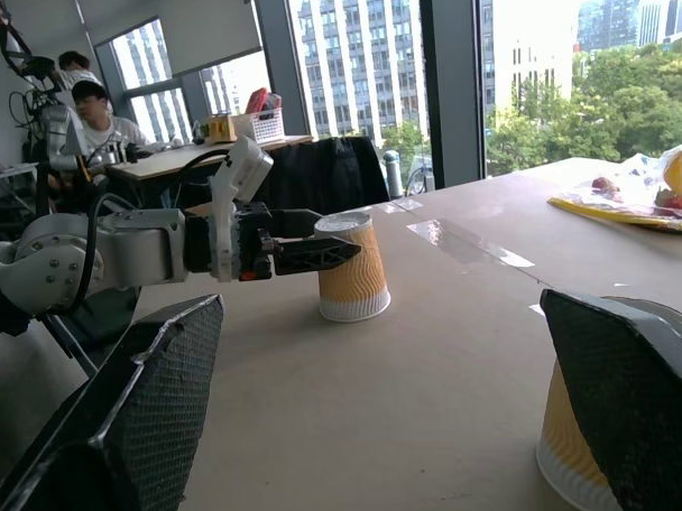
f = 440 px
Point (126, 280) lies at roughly three hundred thirty-five millimetres from the camera.
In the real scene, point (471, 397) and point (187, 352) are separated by two hundred forty-nine millimetres, point to point.
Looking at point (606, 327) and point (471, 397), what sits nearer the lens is point (606, 327).
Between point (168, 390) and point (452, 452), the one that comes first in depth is point (168, 390).
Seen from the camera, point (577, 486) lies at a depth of two hundred nine millimetres.
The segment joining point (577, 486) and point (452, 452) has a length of sixty-five millimetres.
